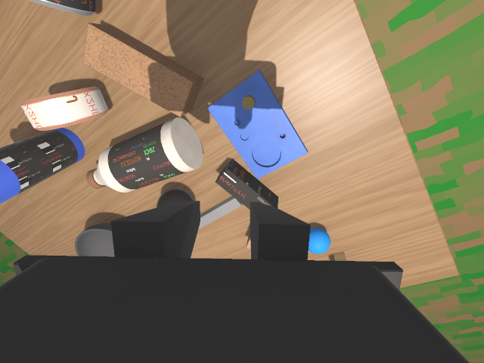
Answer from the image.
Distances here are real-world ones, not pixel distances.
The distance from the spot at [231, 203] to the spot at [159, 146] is 14 cm.
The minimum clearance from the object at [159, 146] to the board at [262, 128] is 3 cm.
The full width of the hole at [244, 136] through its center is 1 cm.
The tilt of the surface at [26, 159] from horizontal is 90°.
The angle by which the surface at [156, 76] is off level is 0°.
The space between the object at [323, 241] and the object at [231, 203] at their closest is 11 cm.
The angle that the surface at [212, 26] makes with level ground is 0°.
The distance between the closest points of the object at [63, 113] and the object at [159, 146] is 4 cm.
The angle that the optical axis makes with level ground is 59°.
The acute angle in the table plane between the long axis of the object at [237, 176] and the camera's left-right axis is 40°.
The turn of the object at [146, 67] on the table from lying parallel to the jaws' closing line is 26°.
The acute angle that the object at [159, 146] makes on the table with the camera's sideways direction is 23°.
